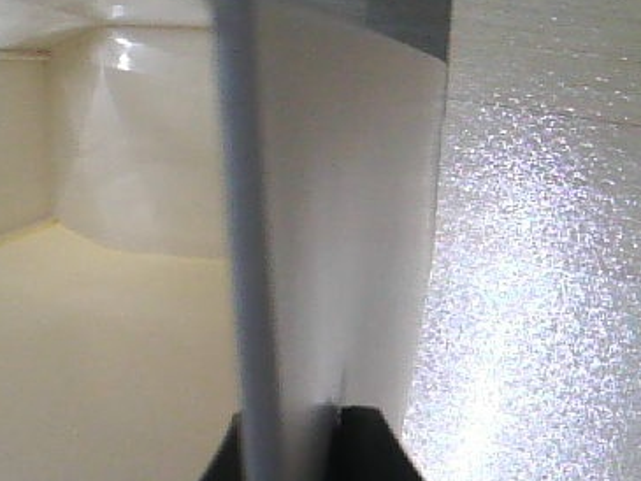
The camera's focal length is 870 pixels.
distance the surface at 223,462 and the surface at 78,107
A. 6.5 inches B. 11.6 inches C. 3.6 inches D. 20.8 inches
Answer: D.
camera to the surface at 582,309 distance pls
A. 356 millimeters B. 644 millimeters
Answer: B.
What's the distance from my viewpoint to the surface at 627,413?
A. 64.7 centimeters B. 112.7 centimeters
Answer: A.
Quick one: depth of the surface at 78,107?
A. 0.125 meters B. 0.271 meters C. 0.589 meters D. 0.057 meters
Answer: C.
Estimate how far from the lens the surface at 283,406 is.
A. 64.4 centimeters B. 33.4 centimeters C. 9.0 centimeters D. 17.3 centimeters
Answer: C.
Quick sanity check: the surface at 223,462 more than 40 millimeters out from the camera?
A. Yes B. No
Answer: A.
